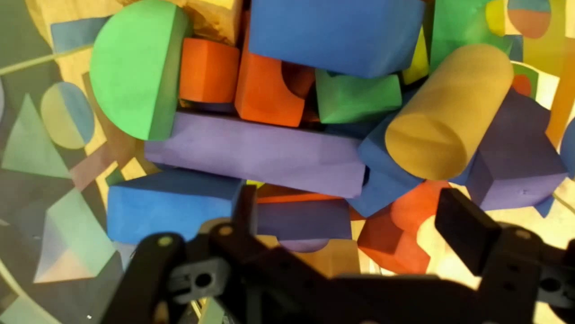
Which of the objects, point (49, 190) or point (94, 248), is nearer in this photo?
point (49, 190)

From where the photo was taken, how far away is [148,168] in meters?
0.245

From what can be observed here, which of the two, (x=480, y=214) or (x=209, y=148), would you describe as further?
(x=209, y=148)

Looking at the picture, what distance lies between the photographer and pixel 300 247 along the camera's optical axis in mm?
244

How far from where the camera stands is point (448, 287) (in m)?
0.091

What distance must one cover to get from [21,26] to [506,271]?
21.7cm

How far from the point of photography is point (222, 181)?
0.224 meters

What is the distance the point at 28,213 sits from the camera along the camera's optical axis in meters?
0.159

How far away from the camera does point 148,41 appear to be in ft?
0.607

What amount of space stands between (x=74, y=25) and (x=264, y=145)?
12.6 cm

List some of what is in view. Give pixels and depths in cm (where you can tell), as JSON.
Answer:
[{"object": "angular blue block", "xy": [390, 168]}, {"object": "chunky purple block", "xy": [516, 150], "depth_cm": 18.4}, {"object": "smooth mustard-yellow cylinder block", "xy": [449, 110], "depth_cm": 15.1}]

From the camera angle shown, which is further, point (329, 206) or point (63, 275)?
point (329, 206)

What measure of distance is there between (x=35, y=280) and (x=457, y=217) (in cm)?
19.6

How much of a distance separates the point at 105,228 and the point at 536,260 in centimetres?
21.4

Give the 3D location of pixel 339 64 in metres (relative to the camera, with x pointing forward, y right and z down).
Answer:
(0.167, 0.026, -0.049)

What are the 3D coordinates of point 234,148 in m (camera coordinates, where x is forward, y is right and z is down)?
(0.221, -0.036, -0.009)

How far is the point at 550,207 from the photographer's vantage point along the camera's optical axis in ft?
0.621

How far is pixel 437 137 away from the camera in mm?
151
